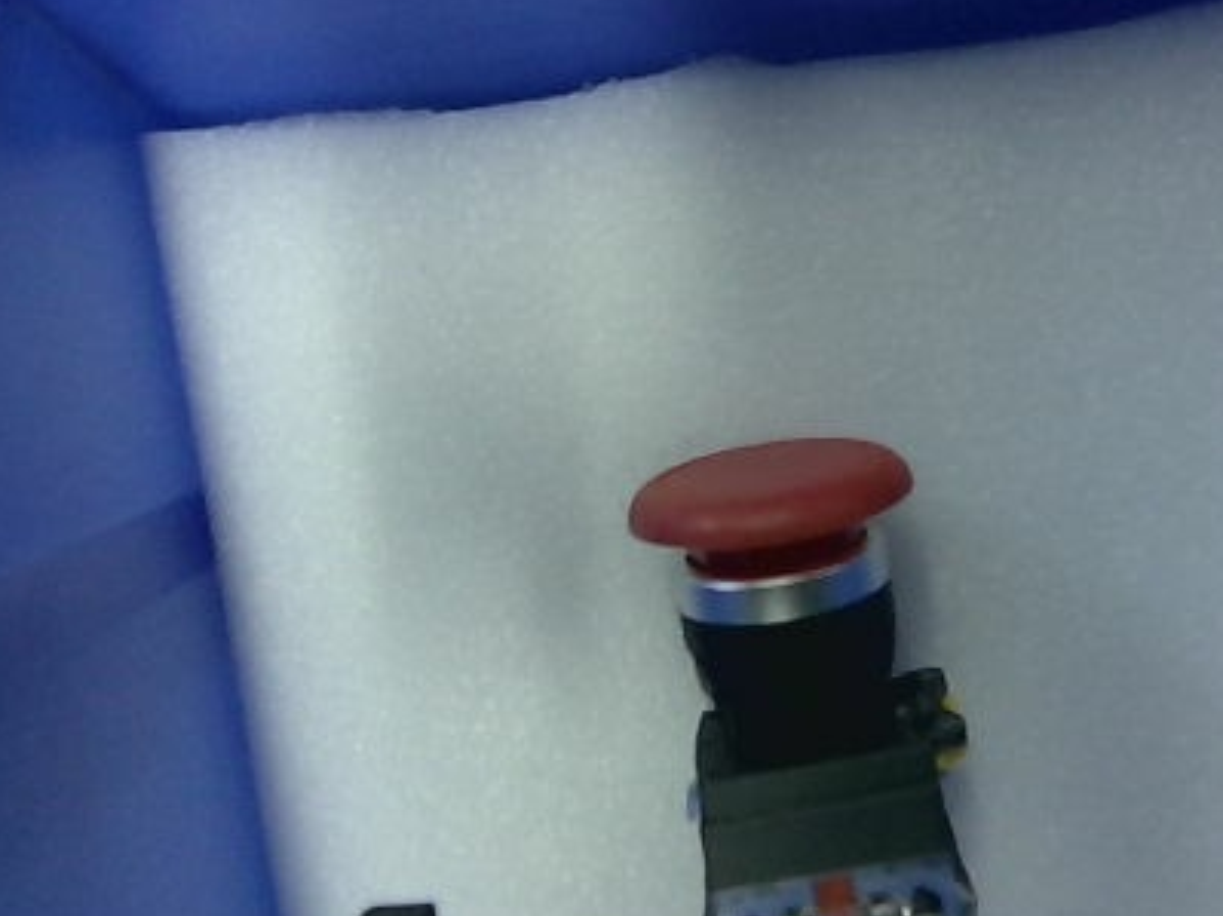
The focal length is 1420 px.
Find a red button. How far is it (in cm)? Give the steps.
Location: (773, 507)
Edge pixels: (633, 528), (909, 489)
Size in pixels = sqrt((909 - 633)**2 + (528 - 489)**2) = 279 px
Actual size ~ 3.6 cm
Distance = focal length * actual size / size in pixels = 1420 * 3.6 / 279 = 18.3 cm
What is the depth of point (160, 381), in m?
0.202
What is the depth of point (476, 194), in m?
0.207
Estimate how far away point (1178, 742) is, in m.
0.218
